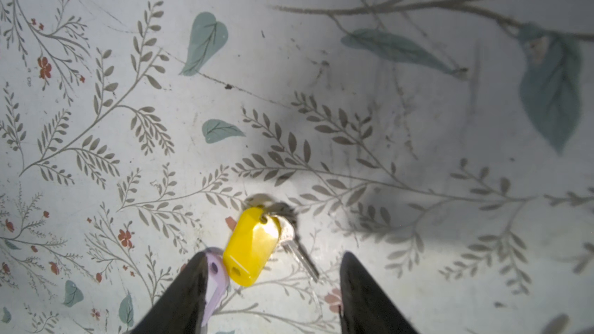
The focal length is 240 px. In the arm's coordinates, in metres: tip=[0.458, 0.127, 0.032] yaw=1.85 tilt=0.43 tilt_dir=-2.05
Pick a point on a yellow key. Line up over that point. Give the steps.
Yellow key: at (255, 236)
Where the gripper would land: (291, 237)
Gap right in the picture ≈ -0.017 m
Gap up in the picture ≈ 0.000 m
Picture right, in the arm's axes = (cos(yaw), sin(yaw)) = (cos(1.85), sin(1.85)) = (-0.276, 0.961)
Picture up, in the arm's axes = (-sin(yaw), cos(yaw)) = (-0.961, -0.276)
Move = gap right × picture right + gap up × picture up = -0.017 × (-0.276, 0.961) + 0.000 × (-0.961, -0.276) = (0.005, -0.016) m
Goal = tip + move = (0.458, 0.127) + (0.005, -0.016) = (0.463, 0.111) m
Length of the move = √(0.005² + (-0.016)²) = 0.017 m
Lined up to begin with (within 0.02 m)? 0.017 < 0.02, so yes
